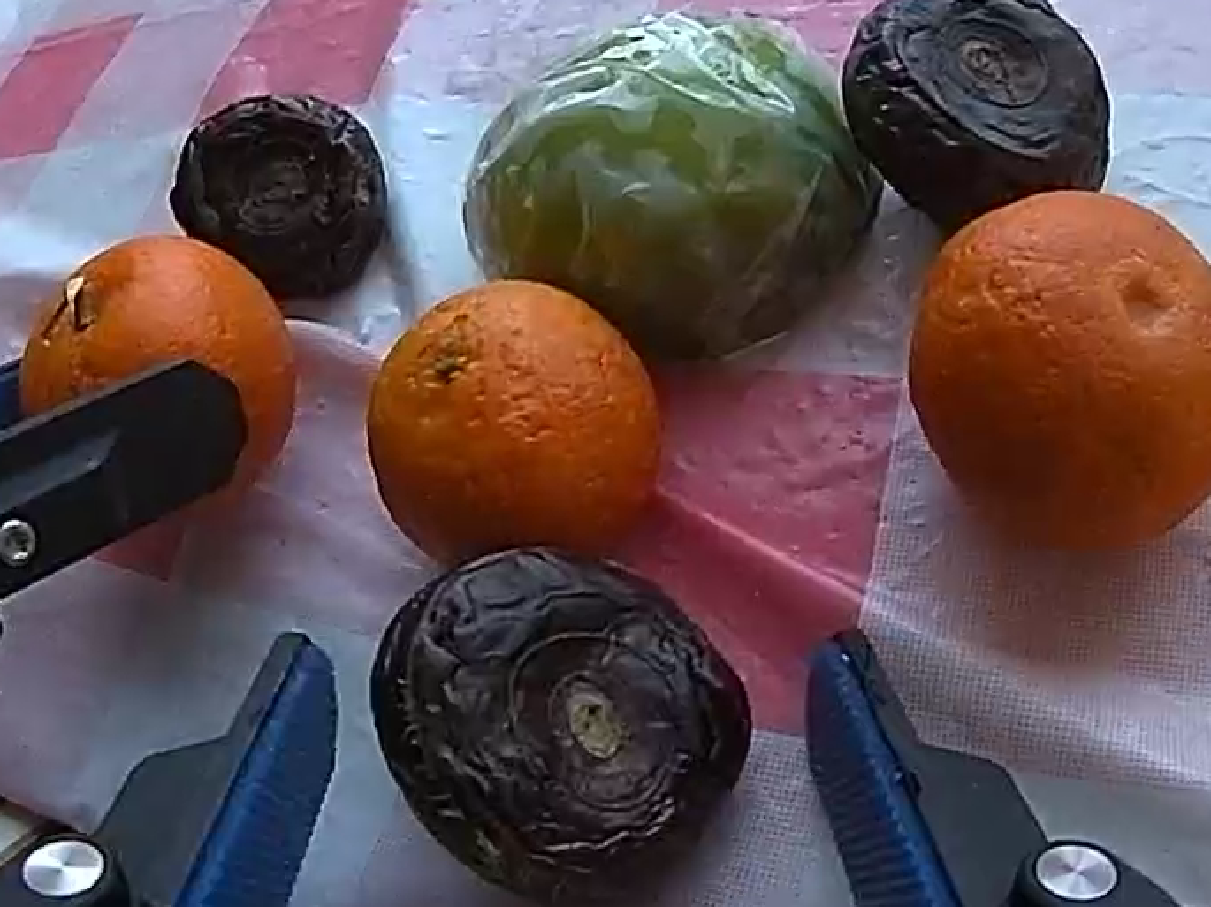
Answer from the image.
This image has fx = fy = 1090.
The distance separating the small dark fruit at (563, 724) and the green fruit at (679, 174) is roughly 7 centimetres.
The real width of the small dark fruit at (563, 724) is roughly 4 centimetres.
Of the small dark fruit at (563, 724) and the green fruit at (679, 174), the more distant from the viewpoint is the green fruit.
